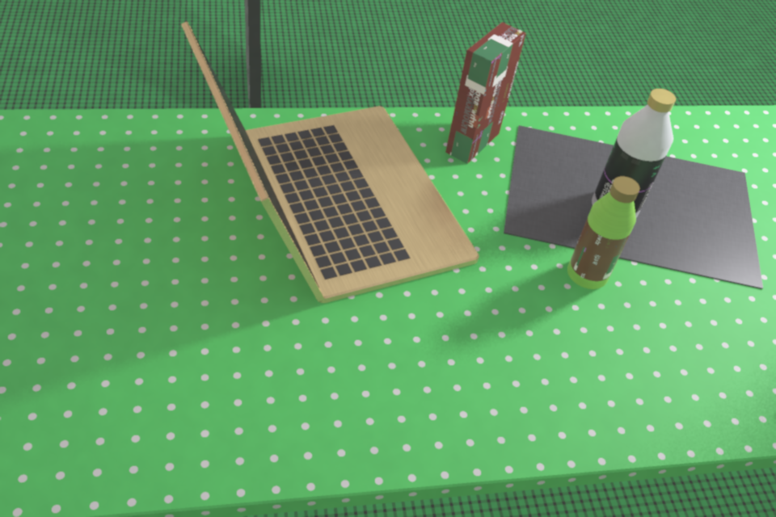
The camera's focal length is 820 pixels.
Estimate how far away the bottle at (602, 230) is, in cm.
92.9
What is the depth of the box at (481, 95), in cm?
108.8
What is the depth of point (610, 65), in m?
2.847
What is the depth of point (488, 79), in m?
1.045
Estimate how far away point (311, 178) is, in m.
1.078
